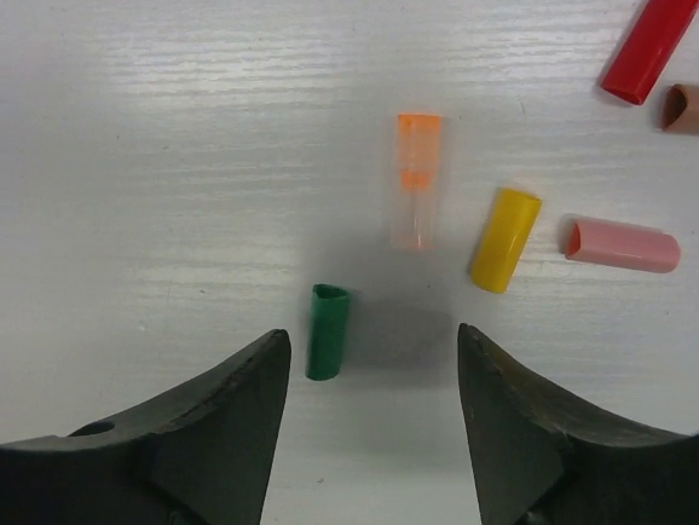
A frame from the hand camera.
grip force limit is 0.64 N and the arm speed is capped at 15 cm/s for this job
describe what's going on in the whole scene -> a few small tubes in different colours lie spread out on a pale, whitish surface, mostly in the middle and towards the right. two dark gripper fingers reach in from the bottom edge, and nothing is held between them.
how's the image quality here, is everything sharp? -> it's a bit soft overall, and the orange piece looks blurred and see-through, like a ghosted image.
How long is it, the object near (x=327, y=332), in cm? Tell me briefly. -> Best guess, 3.2 centimeters.
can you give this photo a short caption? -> a dark two-fingered gripper above a pale surface with colourful little tubes scattered on it.
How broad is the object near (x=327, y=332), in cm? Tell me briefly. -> 1.2 centimeters
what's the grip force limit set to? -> 0.64 N
